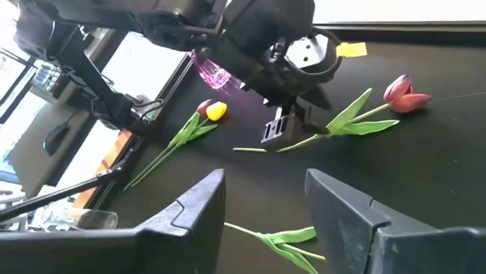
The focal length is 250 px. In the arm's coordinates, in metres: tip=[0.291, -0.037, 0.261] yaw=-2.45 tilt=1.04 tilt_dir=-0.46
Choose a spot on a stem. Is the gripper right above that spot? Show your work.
Stem: pixel (383, 106)
Spot straight below the gripper: (380, 249)
Gap right in the picture ≈ 0.054 m
Gap up in the picture ≈ 0.193 m
Picture right, in the arm's axes = (cos(yaw), sin(yaw)) = (cos(-2.45), sin(-2.45)) = (-0.770, -0.638)
Picture up, in the arm's axes = (-sin(yaw), cos(yaw)) = (0.638, -0.770)
Move = gap right × picture right + gap up × picture up = 0.054 × (-0.770, -0.638) + 0.193 × (0.638, -0.770) = (0.082, -0.183) m
New position = tip + move = (0.291, -0.037) + (0.082, -0.183) = (0.373, -0.220) m
Length of the move = √(0.082² + (-0.183)²) = 0.201 m
Lined up (within 0.02 m)? 0.201 ≥ 0.02, so no
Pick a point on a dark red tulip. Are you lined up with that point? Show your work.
Dark red tulip: pixel (405, 101)
Spot straight below the gripper: (380, 249)
Gap right in the picture ≈ 0.081 m
Gap up in the picture ≈ 0.178 m
Picture right, in the arm's axes = (cos(yaw), sin(yaw)) = (cos(-2.45), sin(-2.45)) = (-0.770, -0.638)
Picture up, in the arm's axes = (-sin(yaw), cos(yaw)) = (0.638, -0.770)
Move = gap right × picture right + gap up × picture up = 0.081 × (-0.770, -0.638) + 0.178 × (0.638, -0.770) = (0.051, -0.189) m
New position = tip + move = (0.291, -0.037) + (0.051, -0.189) = (0.342, -0.226) m
Length of the move = √(0.051² + (-0.189)²) = 0.196 m
Lined up (within 0.02 m)? 0.196 ≥ 0.02, so no
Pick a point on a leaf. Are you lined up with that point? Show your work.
Leaf: pixel (348, 113)
Spot straight below the gripper: (380, 249)
Gap right in the picture ≈ 0.006 m (measured in the arm's xy plane; from this camera angle, the point appears left of the landing spot)
Gap up in the picture ≈ 0.187 m
Picture right, in the arm's axes = (cos(yaw), sin(yaw)) = (cos(-2.45), sin(-2.45)) = (-0.770, -0.638)
Picture up, in the arm's axes = (-sin(yaw), cos(yaw)) = (0.638, -0.770)
Move = gap right × picture right + gap up × picture up = 0.006 × (-0.770, -0.638) + 0.187 × (0.638, -0.770) = (0.115, -0.148) m
New position = tip + move = (0.291, -0.037) + (0.115, -0.148) = (0.406, -0.185) m
Length of the move = √(0.115² + (-0.148)²) = 0.187 m
Lined up (within 0.02 m)? 0.187 ≥ 0.02, so no
